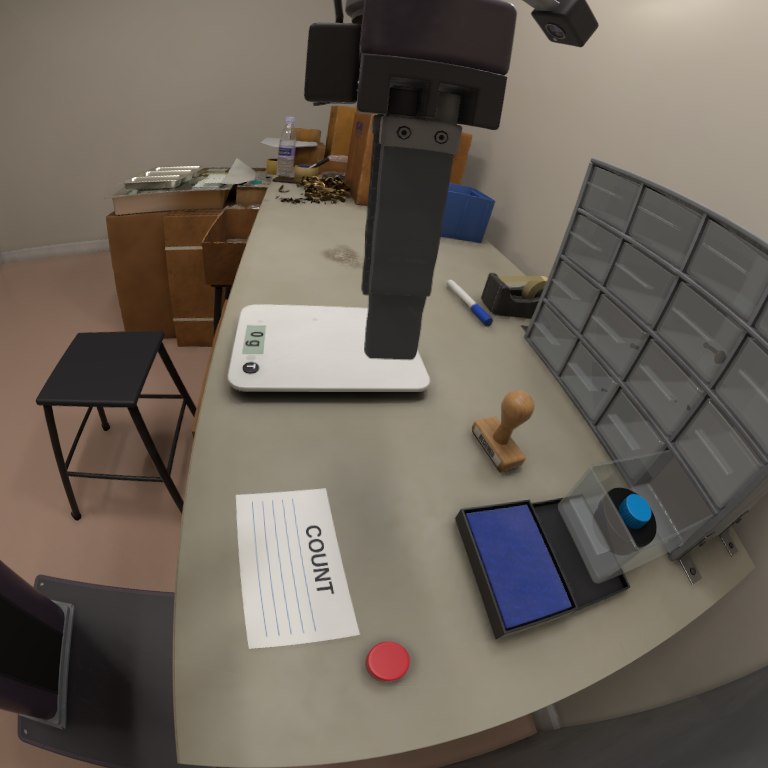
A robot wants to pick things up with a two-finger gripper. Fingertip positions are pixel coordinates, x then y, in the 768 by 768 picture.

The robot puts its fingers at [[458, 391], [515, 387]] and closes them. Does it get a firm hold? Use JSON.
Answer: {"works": false, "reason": "misses"}

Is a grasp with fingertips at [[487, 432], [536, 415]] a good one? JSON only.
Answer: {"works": true}

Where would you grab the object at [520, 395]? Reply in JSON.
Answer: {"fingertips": [[485, 395], [538, 444]]}

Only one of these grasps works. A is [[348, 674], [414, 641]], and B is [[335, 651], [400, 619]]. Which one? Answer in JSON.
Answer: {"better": "A", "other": "slips"}

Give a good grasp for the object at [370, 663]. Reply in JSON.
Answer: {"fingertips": [[361, 637], [411, 689]]}

